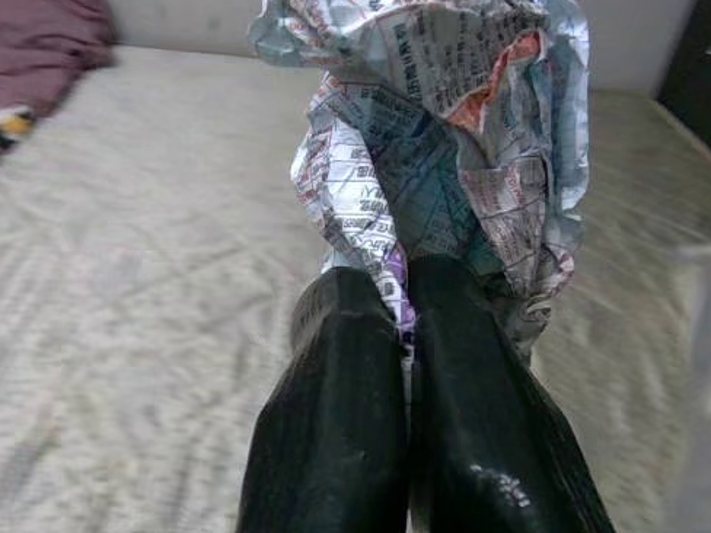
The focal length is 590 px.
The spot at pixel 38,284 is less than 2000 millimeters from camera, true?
Yes
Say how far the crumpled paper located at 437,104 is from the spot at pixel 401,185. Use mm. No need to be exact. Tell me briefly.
I get 16 millimeters.
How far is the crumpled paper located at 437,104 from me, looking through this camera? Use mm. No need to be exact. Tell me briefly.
Somewhere near 95 millimeters.
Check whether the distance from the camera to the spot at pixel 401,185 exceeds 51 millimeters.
Yes
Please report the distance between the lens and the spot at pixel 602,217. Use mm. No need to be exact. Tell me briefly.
It's roughly 906 millimeters from the lens.
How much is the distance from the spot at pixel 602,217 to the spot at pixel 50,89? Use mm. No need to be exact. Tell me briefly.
approx 946 millimeters
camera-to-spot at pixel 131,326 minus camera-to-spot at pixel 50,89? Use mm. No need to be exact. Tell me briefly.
Depth difference is -376 millimeters.
